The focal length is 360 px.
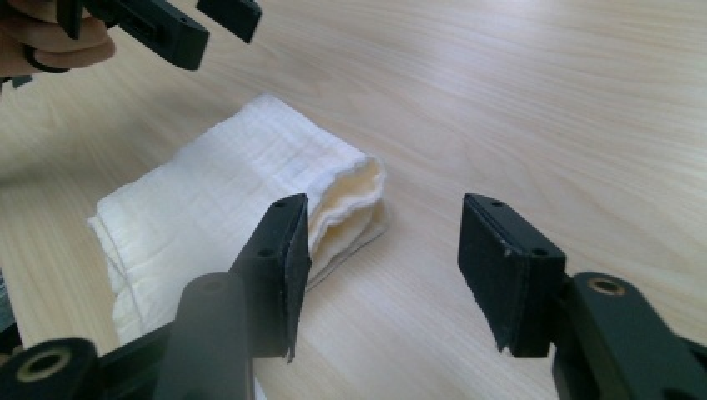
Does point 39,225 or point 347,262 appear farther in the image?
point 39,225

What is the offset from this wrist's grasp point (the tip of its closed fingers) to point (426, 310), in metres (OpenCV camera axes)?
(0.024, 0.044, 0.052)

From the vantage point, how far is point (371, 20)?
0.34 meters

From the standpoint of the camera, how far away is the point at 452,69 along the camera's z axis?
0.27 meters

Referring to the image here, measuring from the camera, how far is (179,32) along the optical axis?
0.16 m

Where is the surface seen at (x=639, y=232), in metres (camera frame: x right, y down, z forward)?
(0.134, 0.015, 0.168)

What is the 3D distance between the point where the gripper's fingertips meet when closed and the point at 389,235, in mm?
82

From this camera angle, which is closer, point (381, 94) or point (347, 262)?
point (347, 262)

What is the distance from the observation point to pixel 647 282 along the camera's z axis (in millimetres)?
154

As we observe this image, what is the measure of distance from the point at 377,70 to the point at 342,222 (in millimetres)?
164

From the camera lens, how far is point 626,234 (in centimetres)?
16.9

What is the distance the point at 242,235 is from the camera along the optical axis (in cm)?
19.1

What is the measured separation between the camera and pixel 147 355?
61mm

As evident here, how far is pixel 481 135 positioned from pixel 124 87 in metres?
0.34

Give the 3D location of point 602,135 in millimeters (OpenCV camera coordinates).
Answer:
(144, -37, 207)

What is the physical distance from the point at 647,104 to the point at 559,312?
21.7 centimetres

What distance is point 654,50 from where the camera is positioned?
245mm

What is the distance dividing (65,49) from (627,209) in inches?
12.85

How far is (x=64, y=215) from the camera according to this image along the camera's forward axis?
0.26 metres

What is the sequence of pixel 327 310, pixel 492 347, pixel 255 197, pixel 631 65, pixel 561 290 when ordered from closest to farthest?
pixel 561 290
pixel 492 347
pixel 327 310
pixel 255 197
pixel 631 65

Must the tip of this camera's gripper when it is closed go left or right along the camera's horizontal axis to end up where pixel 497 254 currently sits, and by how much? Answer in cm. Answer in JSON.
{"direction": "right", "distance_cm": 2.2}

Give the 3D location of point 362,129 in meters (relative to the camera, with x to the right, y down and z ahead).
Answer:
(0.007, -0.048, 0.250)

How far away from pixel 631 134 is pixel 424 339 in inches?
6.60

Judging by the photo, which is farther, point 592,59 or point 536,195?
point 592,59

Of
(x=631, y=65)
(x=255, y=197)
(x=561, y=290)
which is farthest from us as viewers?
(x=631, y=65)

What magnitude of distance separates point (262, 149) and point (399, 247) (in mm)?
98

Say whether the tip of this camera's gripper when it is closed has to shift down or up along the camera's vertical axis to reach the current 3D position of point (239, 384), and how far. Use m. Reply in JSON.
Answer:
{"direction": "down", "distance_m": 0.018}
